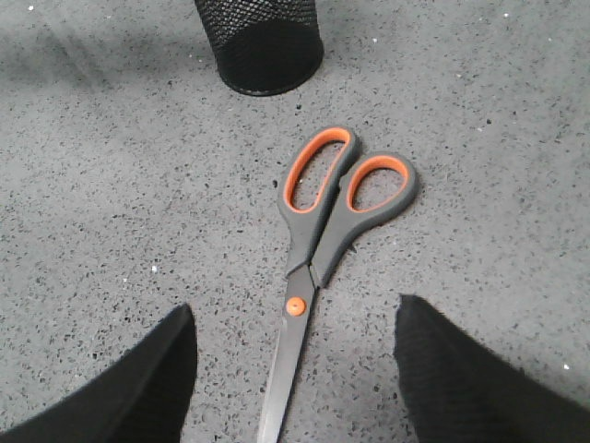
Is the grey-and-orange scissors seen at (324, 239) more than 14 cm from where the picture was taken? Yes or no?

yes

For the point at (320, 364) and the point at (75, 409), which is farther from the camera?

point at (320, 364)

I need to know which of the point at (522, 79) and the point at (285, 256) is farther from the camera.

point at (522, 79)

